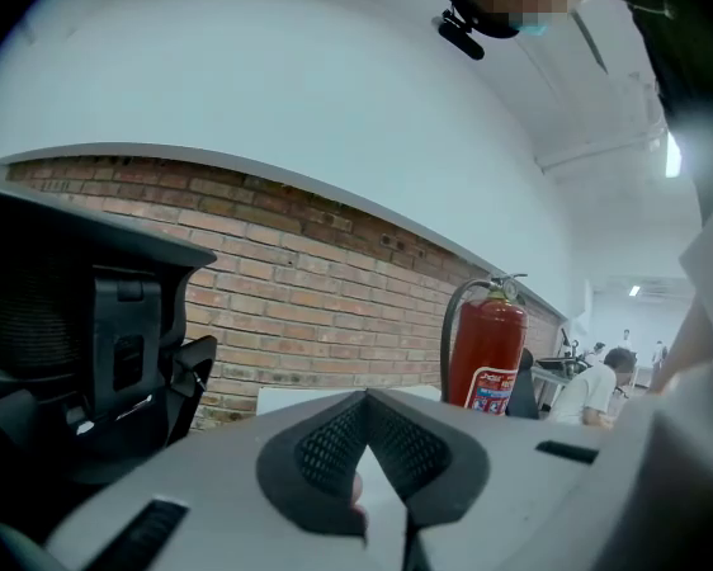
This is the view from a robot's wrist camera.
Q1. Which is farther away in this picture, the point at <296, 311> or the point at <484, 330>?
A1. point at <296, 311>

Q2. is the point at <527, 305> behind the point at <423, 138> depth-wise
A2. Yep

Q3. the point at <520, 161> further than 300 cm from cam
A3. Nope

Q4. Tell me how far it is between the point at <527, 305> and the point at <520, 161>. Measure in centimetres. No need to be exact. Number only.
A4. 124

Q5. Camera-to-point at <344, 212> range? Measure in centimetres. No need to be exact. Number only.
A5. 70

Q6. Say the depth of the point at <305, 213>. Measure in centimetres. No need to be exact. Number only.
A6. 65

Q7. I need the actual distance from the point at <423, 138> to the point at <305, 213>, not the on-screen one. Measure in centimetres. No need to be exact. Number only.
A7. 58

